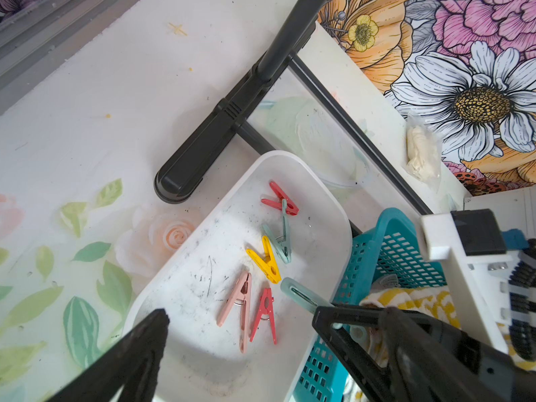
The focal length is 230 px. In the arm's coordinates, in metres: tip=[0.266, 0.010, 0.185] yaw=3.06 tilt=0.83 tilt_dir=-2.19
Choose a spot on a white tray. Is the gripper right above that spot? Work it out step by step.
White tray: at (179, 288)
Going straight down, the gripper lands at: (198, 277)
Offset right in the picture ≈ -0.017 m
Offset up in the picture ≈ -0.009 m
Picture right, in the arm's axes = (cos(yaw), sin(yaw)) = (cos(3.06), sin(3.06)) = (-0.997, 0.082)
Picture up, in the arm's axes = (-sin(yaw), cos(yaw)) = (-0.082, -0.997)
Move = offset right × picture right + offset up × picture up = -0.017 × (-0.997, 0.082) + (-0.009) × (-0.082, -0.997) = (0.018, 0.008) m
Goal = tip + move = (0.266, 0.010) + (0.018, 0.008) = (0.284, 0.018) m
Length of the move = √(0.018² + 0.008²) = 0.01970 m
Lined up (within 0.02 m)? 0.01970 < 0.02, so yes
